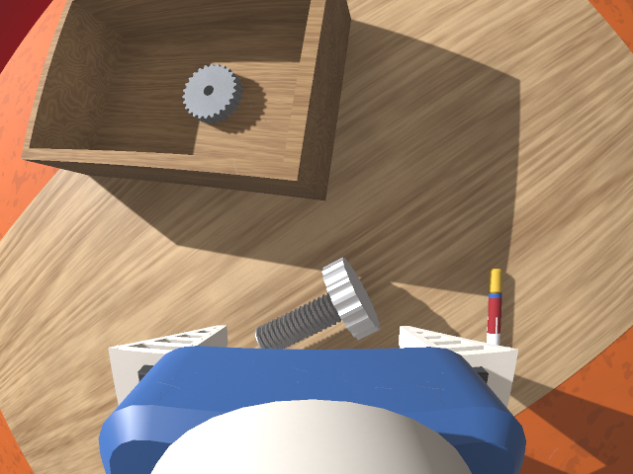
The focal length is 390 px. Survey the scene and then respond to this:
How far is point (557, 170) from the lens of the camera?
0.597 feet

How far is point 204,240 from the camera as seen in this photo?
0.220 meters

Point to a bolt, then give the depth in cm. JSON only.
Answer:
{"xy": [324, 311], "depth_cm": 17.9}

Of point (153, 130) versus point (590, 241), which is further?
point (153, 130)

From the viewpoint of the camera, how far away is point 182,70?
22.5 cm

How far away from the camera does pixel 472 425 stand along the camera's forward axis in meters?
0.060

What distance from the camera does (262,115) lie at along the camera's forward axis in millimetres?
212

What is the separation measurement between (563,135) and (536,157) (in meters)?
0.022

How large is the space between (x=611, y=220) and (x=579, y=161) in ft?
0.123

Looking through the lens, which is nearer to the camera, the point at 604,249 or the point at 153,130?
the point at 604,249

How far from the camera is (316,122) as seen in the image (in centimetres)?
16.2

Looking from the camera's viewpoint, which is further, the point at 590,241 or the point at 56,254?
the point at 56,254

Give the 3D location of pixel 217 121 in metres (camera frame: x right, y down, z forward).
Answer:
(-0.058, -0.067, 0.218)

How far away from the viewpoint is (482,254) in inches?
7.46

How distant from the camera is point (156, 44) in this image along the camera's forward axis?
0.756 feet

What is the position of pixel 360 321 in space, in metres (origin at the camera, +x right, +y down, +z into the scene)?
(0.019, 0.036, 0.165)

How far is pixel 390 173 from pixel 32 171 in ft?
0.893

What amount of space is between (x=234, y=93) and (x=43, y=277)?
0.201 m

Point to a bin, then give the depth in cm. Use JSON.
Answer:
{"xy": [144, 73], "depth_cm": 23.1}

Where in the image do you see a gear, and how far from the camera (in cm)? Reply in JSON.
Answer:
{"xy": [215, 102], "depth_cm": 20.7}
